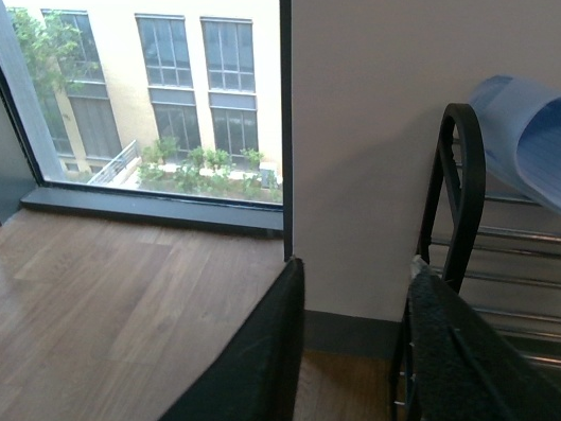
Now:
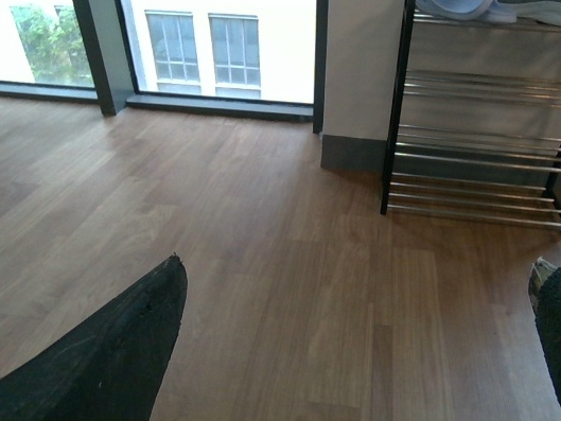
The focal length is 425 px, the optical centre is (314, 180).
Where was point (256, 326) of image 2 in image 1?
hidden
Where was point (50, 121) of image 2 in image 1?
hidden
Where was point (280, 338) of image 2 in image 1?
hidden
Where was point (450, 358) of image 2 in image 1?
hidden
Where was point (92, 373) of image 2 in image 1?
on the gripper
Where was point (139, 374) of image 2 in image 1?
on the gripper
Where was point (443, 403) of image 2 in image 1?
hidden
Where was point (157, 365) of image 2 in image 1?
on the gripper
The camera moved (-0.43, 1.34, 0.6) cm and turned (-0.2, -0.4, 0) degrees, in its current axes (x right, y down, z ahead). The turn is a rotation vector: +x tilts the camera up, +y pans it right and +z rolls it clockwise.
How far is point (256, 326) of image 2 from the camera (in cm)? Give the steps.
Same point in image 1: hidden, so can't triangulate
Estimated depth ≈ 81.5 cm
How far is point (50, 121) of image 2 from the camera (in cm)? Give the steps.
Same point in image 1: hidden, so can't triangulate
Estimated depth ≈ 157.7 cm
